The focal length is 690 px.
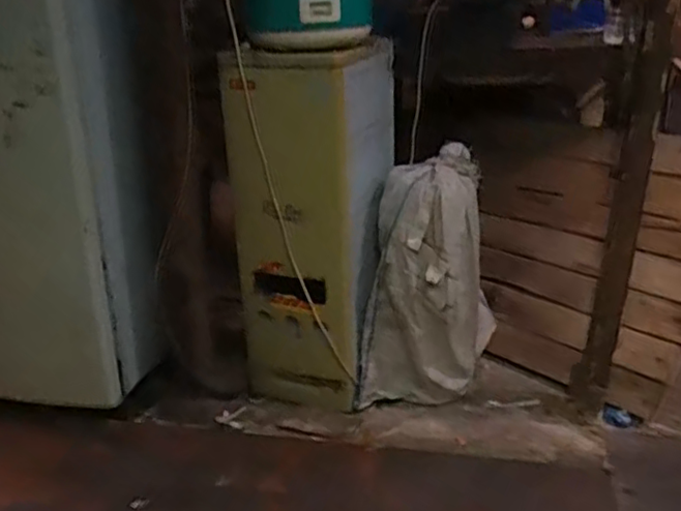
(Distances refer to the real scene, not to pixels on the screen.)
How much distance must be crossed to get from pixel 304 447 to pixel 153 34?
958 mm

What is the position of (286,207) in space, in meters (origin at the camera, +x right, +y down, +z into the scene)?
(-0.120, -0.107, 1.538)

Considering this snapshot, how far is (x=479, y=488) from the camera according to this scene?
1354mm

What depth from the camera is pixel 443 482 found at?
1.377 m

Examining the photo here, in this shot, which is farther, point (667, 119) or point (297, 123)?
point (667, 119)

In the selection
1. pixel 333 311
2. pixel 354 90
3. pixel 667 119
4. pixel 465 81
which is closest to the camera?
pixel 354 90

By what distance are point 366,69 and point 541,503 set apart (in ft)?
3.046

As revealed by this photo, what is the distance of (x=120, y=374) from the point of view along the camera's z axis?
162.5 centimetres

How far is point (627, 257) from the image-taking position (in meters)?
1.456

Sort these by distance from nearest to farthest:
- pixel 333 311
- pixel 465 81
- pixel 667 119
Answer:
pixel 333 311
pixel 465 81
pixel 667 119

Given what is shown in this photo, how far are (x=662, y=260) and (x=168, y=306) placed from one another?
3.821 feet

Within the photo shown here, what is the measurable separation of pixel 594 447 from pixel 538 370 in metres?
0.350

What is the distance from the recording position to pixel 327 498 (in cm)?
142.0

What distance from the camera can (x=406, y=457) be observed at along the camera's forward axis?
57.24 inches

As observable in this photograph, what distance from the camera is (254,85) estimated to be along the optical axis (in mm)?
1428

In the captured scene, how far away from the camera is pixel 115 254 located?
1511mm

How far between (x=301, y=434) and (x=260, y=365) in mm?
199

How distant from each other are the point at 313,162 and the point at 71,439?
0.838 metres

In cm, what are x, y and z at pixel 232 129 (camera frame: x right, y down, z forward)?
(-23.1, -26.9, 148.4)

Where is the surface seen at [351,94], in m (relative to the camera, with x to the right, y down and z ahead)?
(0.022, -0.328, 1.416)

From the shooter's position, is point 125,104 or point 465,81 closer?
point 125,104

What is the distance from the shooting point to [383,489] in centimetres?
140.2

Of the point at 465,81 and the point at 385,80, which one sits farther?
the point at 465,81
